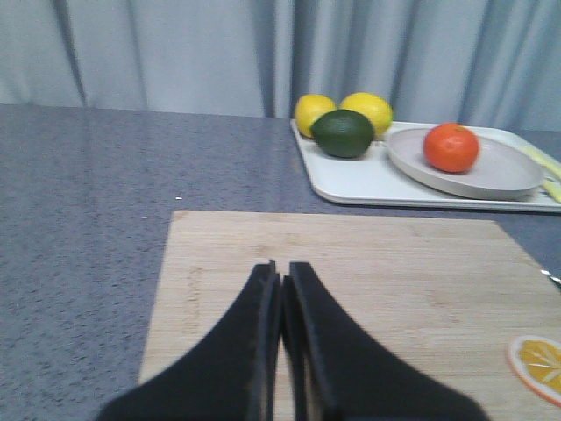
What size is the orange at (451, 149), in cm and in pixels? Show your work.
Actual size ≈ 6.6 cm
Endpoints: (451, 123), (451, 172)
Size in the image = 172 - 123 = 49 px
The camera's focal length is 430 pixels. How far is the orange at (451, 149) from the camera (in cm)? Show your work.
Distance from the camera = focal length * actual size / size in the image = 430 * 6.6 / 49 = 57.9 cm
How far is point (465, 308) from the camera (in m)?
0.330
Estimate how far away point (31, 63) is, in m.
0.622
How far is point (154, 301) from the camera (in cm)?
30.4
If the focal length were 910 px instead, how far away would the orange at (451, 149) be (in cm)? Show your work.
Distance from the camera = focal length * actual size / size in the image = 910 * 6.6 / 49 = 122.6 cm
